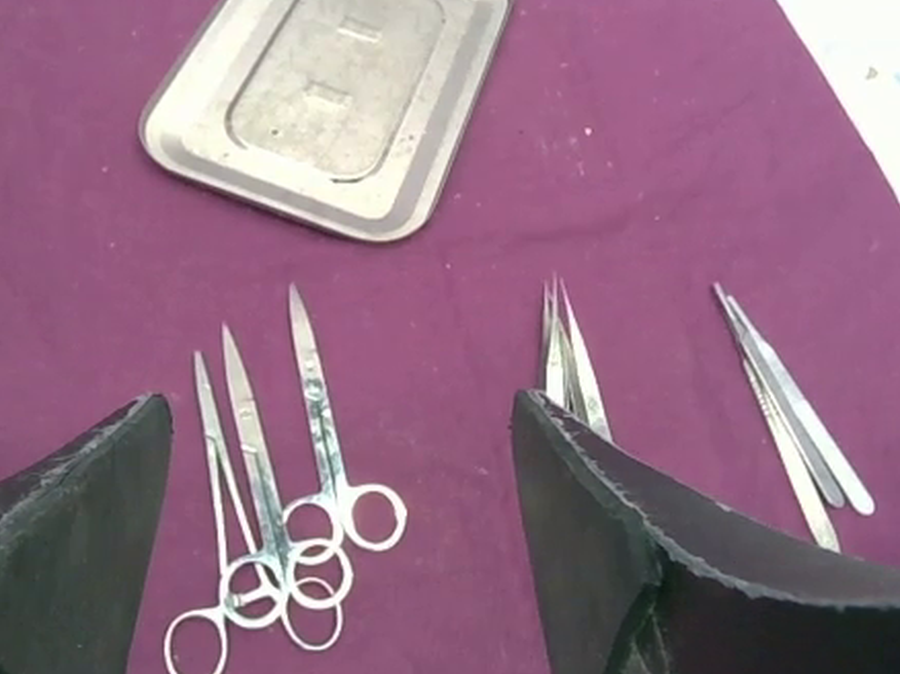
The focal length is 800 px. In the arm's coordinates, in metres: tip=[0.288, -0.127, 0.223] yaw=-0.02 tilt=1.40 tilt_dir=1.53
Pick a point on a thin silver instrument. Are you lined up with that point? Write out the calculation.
Thin silver instrument: at (340, 496)
Going straight down, the gripper lands at: (294, 607)
Error right in the picture ≈ 0.017 m
Error up in the picture ≈ 0.046 m
Picture right, in the arm's axes = (cos(yaw), sin(yaw)) = (cos(-0.02), sin(-0.02)) = (1.000, -0.020)
Picture up, in the arm's axes = (-sin(yaw), cos(yaw)) = (0.020, 1.000)
Move = error right · picture right + error up · picture up = 0.017 · (1.000, -0.020) + 0.046 · (0.020, 1.000) = (0.018, 0.046) m
Target = tip + move = (0.288, -0.127) + (0.018, 0.046) = (0.306, -0.081) m
Length of the move = √(0.018² + 0.046²) = 0.049 m
Lined up (within 0.02 m)? 0.049 ≥ 0.02, so no
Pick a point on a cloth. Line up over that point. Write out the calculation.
Cloth: at (1, 274)
Going straight down, the gripper lands at: (294, 607)
Error right in the picture ≈ -0.148 m
Error up in the picture ≈ 0.144 m
Picture right, in the arm's axes = (cos(yaw), sin(yaw)) = (cos(-0.02), sin(-0.02)) = (1.000, -0.020)
Picture up, in the arm's axes = (-sin(yaw), cos(yaw)) = (0.020, 1.000)
Move = error right · picture right + error up · picture up = -0.148 · (1.000, -0.020) + 0.144 · (0.020, 1.000) = (-0.145, 0.147) m
Target = tip + move = (0.288, -0.127) + (-0.145, 0.147) = (0.143, 0.020) m
Length of the move = √((-0.145)² + 0.147²) = 0.206 m
Lined up to begin with (within 0.02 m)? 0.206 ≥ 0.02, so no
